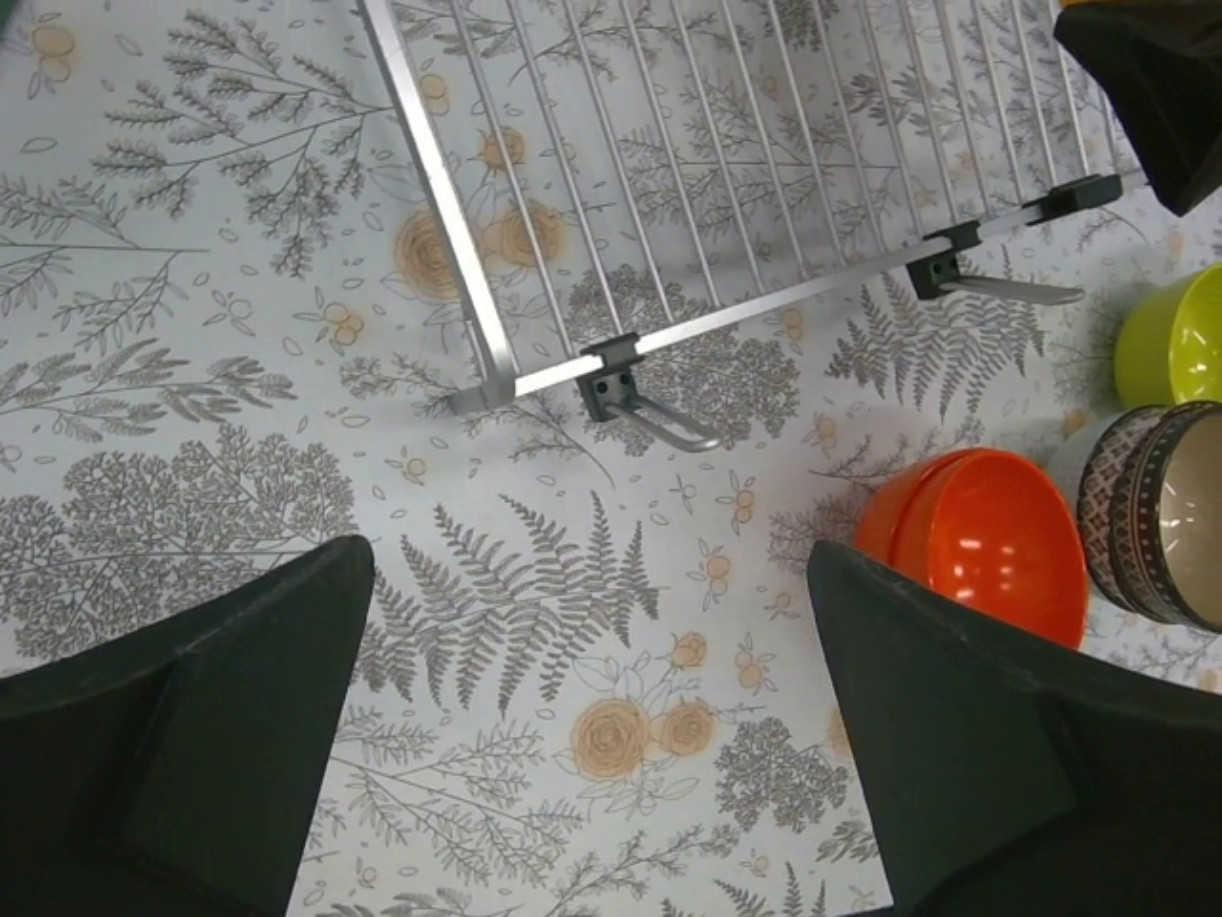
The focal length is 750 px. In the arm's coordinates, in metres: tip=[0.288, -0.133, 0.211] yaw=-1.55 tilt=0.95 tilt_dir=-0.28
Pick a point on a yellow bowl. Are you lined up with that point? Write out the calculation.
Yellow bowl: at (1169, 348)
Where the gripper would land if it went straight down: (429, 512)
Offset right in the picture: about 0.388 m
Offset up in the picture: about 0.086 m
Picture right, in the arm's axes = (cos(yaw), sin(yaw)) = (cos(-1.55), sin(-1.55)) = (0.021, -1.000)
Picture up, in the arm's axes = (-sin(yaw), cos(yaw)) = (1.000, 0.021)
Move = offset right * picture right + offset up * picture up = 0.388 * (0.021, -1.000) + 0.086 * (1.000, 0.021) = (0.094, -0.386) m
Goal = tip + move = (0.288, -0.133) + (0.094, -0.386) = (0.382, -0.519) m
Distance to move = sqrt(0.094^2 + (-0.386)^2) = 0.397 m
Lined up (within 0.02 m)? 0.397 >= 0.02, so no
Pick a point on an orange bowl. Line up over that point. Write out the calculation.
Orange bowl: at (986, 535)
Where the gripper would land if it went straight down: (429, 512)
Offset right in the picture: about 0.273 m
Offset up in the picture: about -0.015 m
Picture right, in the arm's axes = (cos(yaw), sin(yaw)) = (cos(-1.55), sin(-1.55)) = (0.021, -1.000)
Picture up, in the arm's axes = (-sin(yaw), cos(yaw)) = (1.000, 0.021)
Move = offset right * picture right + offset up * picture up = 0.273 * (0.021, -1.000) + (-0.015) * (1.000, 0.021) = (-0.009, -0.273) m
Goal = tip + move = (0.288, -0.133) + (-0.009, -0.273) = (0.279, -0.406) m
Distance to move = sqrt((-0.009)^2 + (-0.273)^2) = 0.273 m
Lined up before the move (within 0.02 m)? 0.273 >= 0.02, so no
